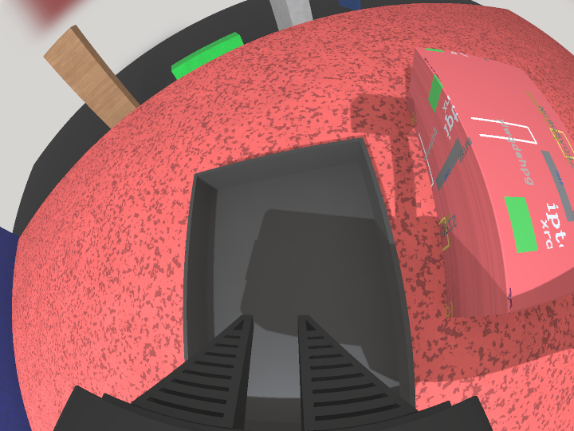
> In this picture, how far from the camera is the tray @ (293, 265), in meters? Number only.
0.156
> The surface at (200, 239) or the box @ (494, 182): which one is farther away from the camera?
surface at (200, 239)
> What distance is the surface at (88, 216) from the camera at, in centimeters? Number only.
24.8
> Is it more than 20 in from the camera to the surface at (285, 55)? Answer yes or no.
no
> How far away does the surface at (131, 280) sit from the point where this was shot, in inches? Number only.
7.3
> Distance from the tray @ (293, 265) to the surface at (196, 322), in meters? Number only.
0.079
